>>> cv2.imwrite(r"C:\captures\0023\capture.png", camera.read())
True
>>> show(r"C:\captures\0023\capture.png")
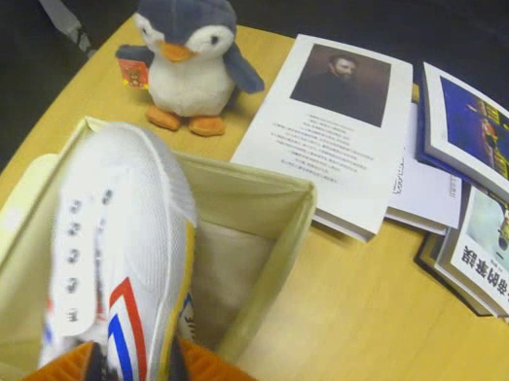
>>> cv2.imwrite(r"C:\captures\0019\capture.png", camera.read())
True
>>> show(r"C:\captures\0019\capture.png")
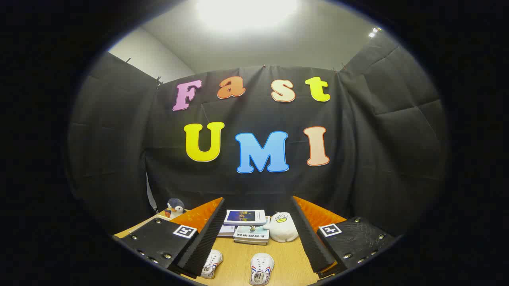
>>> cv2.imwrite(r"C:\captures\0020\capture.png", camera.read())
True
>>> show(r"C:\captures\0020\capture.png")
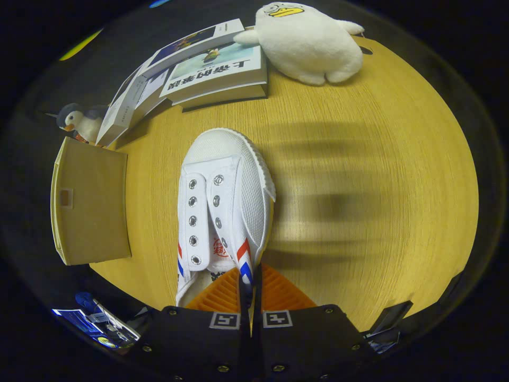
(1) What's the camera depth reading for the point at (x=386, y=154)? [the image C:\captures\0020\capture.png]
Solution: Approximately 179 millimeters.
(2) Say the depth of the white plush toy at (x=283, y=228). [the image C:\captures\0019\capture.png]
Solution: Approximately 488 millimeters.
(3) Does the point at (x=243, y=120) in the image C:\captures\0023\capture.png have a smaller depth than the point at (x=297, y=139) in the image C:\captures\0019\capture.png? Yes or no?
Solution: Yes.
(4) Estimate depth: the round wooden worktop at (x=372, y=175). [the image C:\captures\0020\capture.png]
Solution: Approximately 184 millimeters.
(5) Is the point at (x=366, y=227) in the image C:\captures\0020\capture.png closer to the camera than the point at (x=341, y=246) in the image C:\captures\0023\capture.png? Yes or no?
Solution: Yes.
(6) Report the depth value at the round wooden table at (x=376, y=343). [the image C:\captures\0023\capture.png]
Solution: Approximately 331 millimeters.
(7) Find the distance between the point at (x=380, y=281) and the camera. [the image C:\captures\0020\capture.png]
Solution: Approximately 159 millimeters.
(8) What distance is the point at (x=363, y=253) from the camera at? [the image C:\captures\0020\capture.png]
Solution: Approximately 175 millimeters.
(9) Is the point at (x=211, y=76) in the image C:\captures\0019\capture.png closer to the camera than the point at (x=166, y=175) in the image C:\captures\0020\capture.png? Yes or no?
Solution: No.
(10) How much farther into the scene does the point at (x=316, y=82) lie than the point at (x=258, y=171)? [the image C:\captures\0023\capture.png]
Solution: Approximately 163 millimeters.
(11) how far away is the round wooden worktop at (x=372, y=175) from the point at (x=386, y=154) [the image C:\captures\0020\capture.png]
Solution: Approximately 43 millimeters.
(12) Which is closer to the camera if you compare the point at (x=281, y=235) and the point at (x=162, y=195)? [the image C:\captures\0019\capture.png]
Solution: The point at (x=281, y=235).
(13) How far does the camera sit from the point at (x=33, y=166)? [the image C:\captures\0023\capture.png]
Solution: Approximately 413 millimeters.
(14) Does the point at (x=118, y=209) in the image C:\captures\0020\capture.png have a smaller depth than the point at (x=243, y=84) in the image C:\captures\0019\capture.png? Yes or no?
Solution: Yes.
